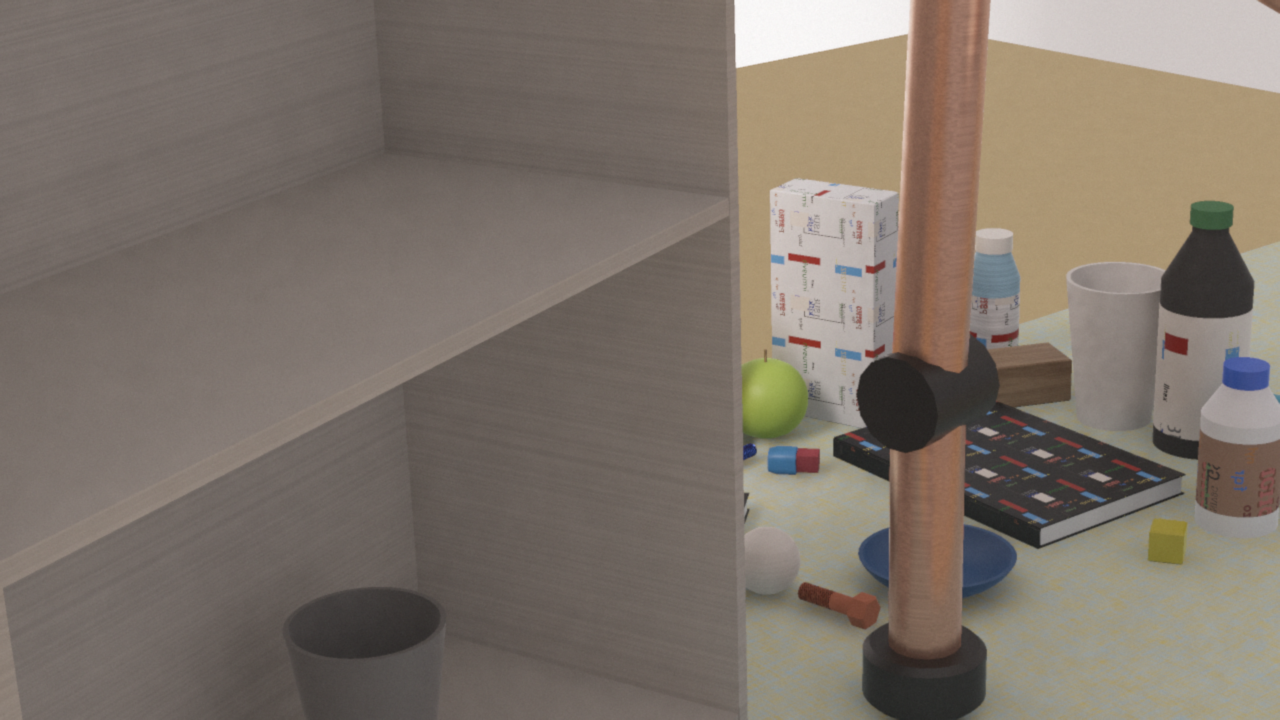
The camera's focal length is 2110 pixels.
Prompt: depth of the book located at [1036, 476]
Report lengths in feet. Digits only.
Response: 4.8

Prompt: depth of the spot at [693, 714]
Report lengths in feet. Digits only.
Response: 3.9

Prompt: depth of the cup located at [1114, 342]
Report lengths in feet. Digits only.
Response: 5.1

Prompt: depth of the bottle located at [1239, 454]
Report lengths in feet. Digits only.
Response: 4.6

Prompt: depth of the spot at [413, 600]
Report lengths in feet. Digits only.
Response: 3.7

